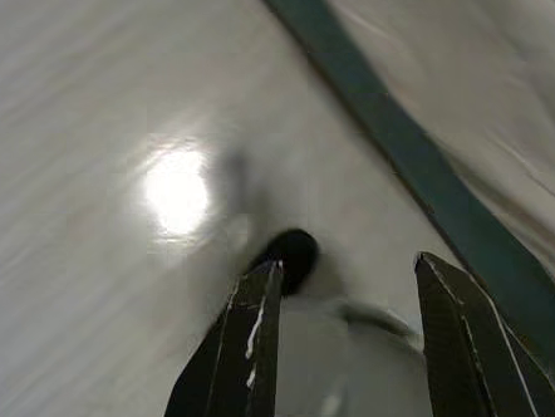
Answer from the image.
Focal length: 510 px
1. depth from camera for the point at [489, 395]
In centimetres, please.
Around 7.0 cm.
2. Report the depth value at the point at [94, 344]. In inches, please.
Around 24.1 in.
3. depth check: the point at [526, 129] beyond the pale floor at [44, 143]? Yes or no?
No.
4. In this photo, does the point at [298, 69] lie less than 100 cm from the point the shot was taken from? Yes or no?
Yes.
